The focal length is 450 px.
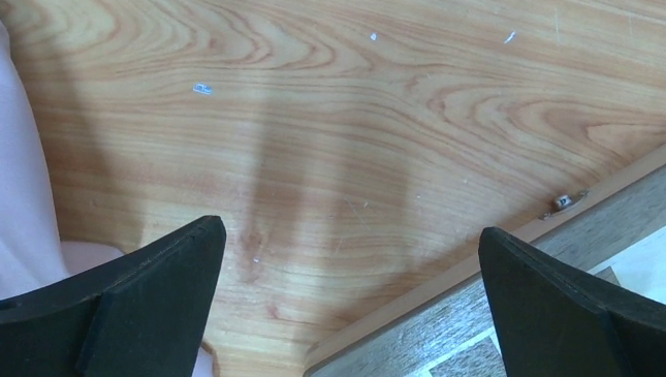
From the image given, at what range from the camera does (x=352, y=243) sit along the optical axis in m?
0.216

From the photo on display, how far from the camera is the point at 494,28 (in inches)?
8.00

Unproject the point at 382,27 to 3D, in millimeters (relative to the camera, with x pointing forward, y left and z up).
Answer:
(204, -23, 75)

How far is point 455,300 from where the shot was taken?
19.3 centimetres

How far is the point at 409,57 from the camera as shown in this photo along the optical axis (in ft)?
0.674

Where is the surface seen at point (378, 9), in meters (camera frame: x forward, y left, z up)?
(0.203, -0.021, 0.083)

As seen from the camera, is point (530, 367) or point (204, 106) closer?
point (530, 367)

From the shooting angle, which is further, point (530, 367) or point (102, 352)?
point (530, 367)

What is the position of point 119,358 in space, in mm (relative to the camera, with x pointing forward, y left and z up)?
(89, 42, -33)

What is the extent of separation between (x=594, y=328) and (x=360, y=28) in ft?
0.543

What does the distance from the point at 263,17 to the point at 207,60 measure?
0.108 feet

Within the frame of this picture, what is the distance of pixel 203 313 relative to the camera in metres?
0.135

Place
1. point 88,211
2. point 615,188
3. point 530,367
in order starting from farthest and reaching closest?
1. point 88,211
2. point 615,188
3. point 530,367

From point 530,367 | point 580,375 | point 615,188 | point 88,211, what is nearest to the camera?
point 580,375

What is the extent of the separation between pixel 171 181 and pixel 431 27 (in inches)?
5.58

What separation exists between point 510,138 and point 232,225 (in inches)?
5.48

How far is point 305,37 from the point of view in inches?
8.08

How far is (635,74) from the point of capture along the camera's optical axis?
0.670 ft

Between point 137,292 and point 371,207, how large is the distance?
0.133 metres

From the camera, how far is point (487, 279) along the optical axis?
0.138m

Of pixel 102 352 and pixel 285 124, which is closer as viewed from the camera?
pixel 102 352

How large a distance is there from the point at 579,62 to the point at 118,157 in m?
0.223

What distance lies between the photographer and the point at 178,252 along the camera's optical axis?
0.115 meters
